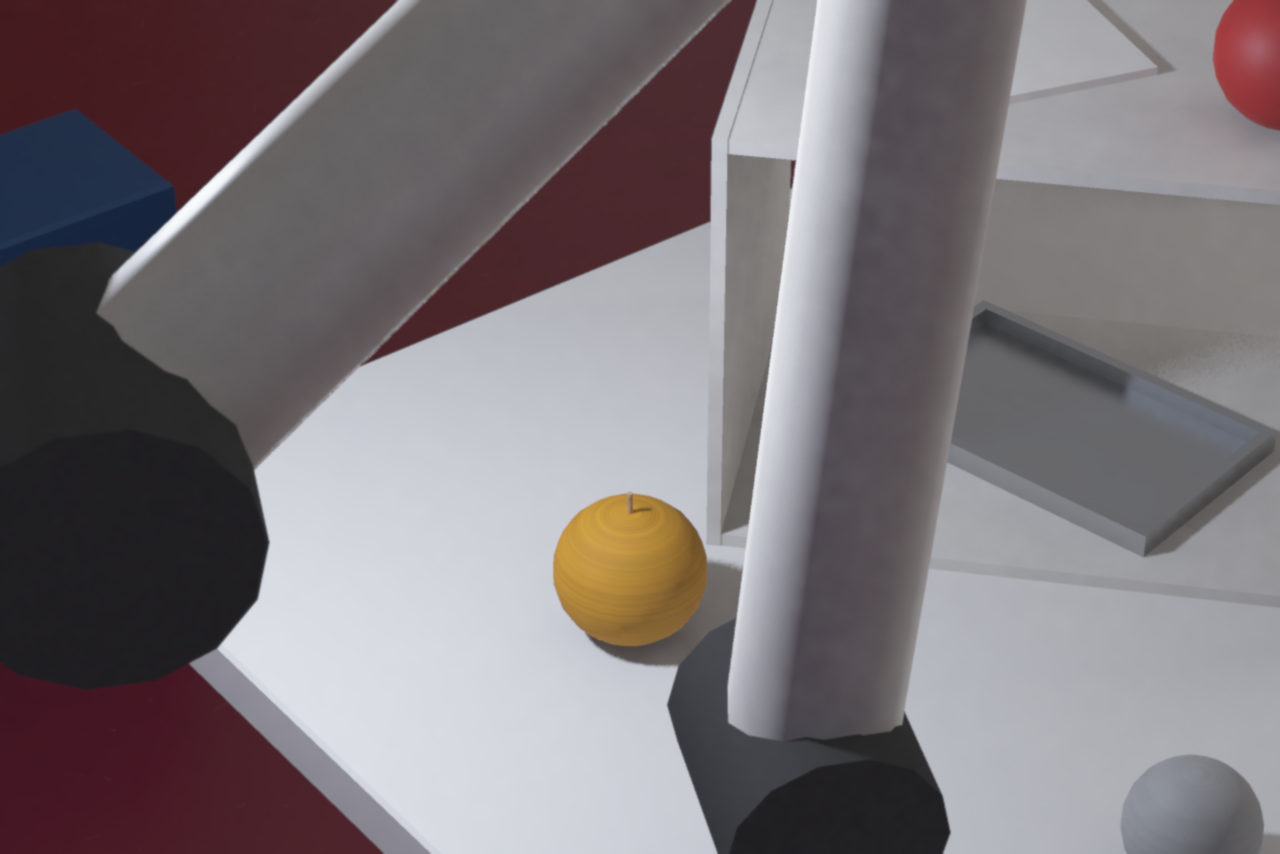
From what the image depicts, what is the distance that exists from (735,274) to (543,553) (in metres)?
0.15

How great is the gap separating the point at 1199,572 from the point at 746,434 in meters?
0.22

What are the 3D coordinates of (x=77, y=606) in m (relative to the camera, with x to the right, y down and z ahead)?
(-0.139, 0.044, 0.774)

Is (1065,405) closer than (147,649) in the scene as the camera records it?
No

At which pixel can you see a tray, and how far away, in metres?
(1093, 433), 1.446 metres

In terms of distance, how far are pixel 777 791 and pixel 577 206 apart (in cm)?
238.4

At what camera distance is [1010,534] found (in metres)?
1.39

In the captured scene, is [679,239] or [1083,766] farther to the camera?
[679,239]

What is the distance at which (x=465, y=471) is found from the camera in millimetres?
1438

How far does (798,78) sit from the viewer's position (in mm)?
1314

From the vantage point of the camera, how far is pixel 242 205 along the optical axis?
2.595 ft

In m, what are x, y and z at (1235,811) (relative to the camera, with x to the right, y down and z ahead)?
(0.224, 0.145, 1.181)

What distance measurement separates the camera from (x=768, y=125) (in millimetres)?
1282

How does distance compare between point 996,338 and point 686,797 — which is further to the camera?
point 996,338

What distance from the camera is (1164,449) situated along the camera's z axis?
1.44 meters

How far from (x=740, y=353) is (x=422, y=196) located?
606 millimetres

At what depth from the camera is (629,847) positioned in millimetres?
1234

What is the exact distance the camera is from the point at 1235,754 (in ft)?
4.20
